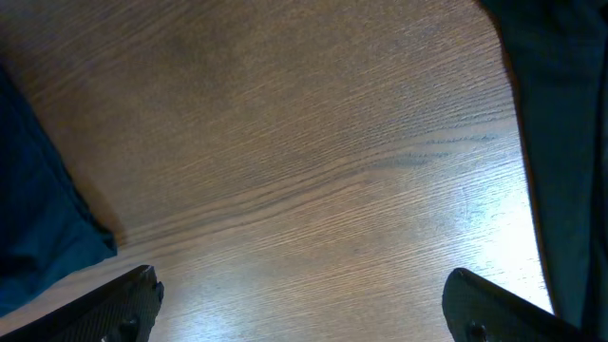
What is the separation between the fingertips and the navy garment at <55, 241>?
From the fingertips, the distance to the navy garment at <55, 241> comes to 332 millimetres.

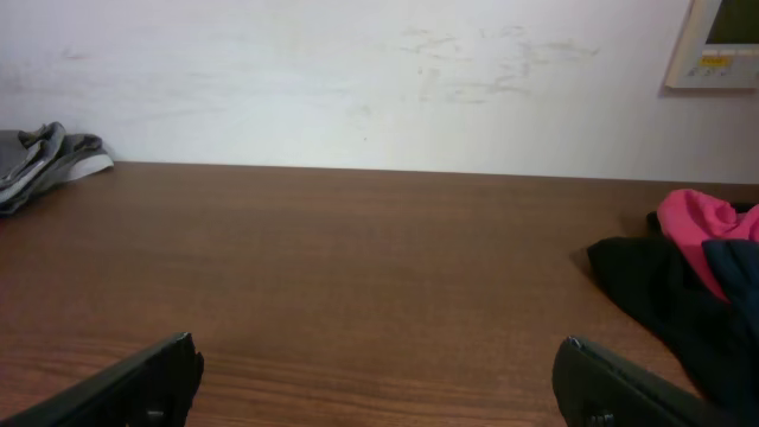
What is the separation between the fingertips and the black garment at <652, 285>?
From the fingertips, the distance to the black garment at <652, 285> comes to 355 millimetres.

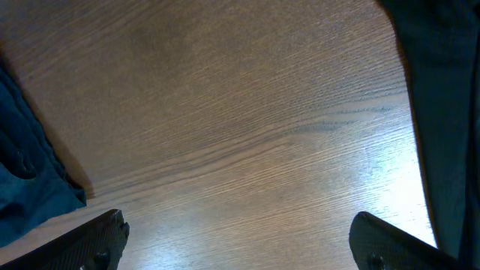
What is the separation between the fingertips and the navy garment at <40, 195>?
From the fingertips, the distance to the navy garment at <40, 195> comes to 346 millimetres.

